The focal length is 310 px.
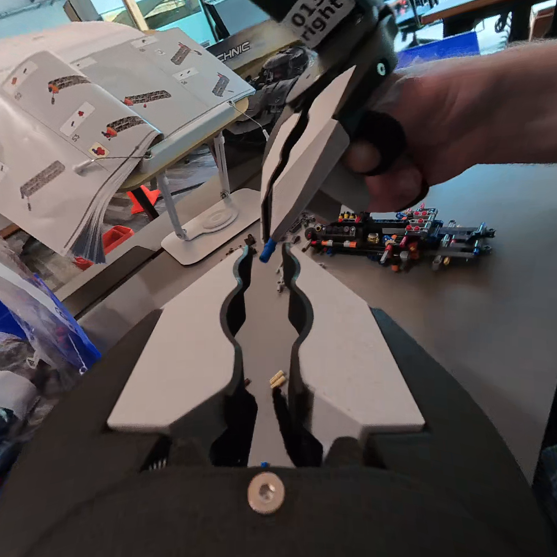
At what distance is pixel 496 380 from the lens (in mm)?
235

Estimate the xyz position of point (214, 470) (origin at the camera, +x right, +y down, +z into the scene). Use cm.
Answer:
(-1.1, 3.3, 5.1)

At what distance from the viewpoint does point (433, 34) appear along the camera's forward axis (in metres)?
3.376

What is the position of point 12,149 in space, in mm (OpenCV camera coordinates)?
(-348, -168, 389)

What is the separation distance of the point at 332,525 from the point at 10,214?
1.708ft

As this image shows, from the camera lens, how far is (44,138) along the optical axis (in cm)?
39.0

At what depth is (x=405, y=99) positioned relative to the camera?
0.186 metres

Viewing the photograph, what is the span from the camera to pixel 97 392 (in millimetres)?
68

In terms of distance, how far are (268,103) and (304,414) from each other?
848mm

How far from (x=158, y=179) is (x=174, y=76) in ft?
0.616

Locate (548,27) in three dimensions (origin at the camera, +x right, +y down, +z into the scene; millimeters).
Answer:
(1493, -1393, 1764)

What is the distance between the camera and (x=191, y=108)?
49.0 cm

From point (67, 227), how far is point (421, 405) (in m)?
0.466

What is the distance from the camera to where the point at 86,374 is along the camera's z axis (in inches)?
2.84

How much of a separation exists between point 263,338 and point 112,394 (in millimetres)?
278

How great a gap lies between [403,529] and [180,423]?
4.3 centimetres

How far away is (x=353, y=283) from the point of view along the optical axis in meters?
0.359

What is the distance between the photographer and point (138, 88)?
47.0 cm
